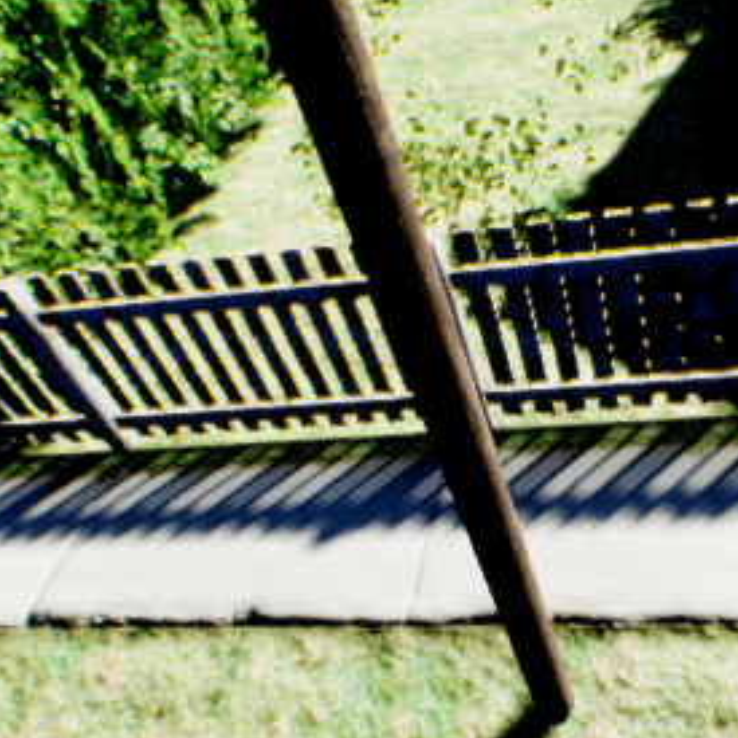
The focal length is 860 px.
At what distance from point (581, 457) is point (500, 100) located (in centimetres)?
525

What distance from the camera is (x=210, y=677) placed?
431 cm

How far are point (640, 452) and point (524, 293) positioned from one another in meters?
1.06

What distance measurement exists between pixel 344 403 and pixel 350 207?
3.38 metres

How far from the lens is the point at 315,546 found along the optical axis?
189 inches

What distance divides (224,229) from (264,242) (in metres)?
0.59

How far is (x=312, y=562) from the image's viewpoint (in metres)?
4.72

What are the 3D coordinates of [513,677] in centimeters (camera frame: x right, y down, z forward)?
(66, 140, 370)

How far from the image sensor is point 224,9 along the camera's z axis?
9.51 metres

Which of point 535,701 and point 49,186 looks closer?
point 535,701

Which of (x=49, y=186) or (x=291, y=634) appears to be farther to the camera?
(x=49, y=186)

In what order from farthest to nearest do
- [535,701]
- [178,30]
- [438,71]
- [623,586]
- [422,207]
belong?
[438,71] > [178,30] > [422,207] > [623,586] > [535,701]

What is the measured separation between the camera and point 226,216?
8.67 metres

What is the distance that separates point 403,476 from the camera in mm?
5014

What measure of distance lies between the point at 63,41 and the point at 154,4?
1.41 m

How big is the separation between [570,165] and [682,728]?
5277 mm

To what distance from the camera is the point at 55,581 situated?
17.4ft

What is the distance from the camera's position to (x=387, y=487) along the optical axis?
499 cm

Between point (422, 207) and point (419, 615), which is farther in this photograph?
point (422, 207)

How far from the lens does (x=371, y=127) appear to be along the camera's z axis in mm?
2004

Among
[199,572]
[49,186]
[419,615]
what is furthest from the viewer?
[49,186]

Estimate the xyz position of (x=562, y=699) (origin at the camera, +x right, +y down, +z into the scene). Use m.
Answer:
(0.80, 1.38, 3.35)

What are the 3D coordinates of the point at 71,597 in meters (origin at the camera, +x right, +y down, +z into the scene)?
(-1.62, 1.32, 5.14)
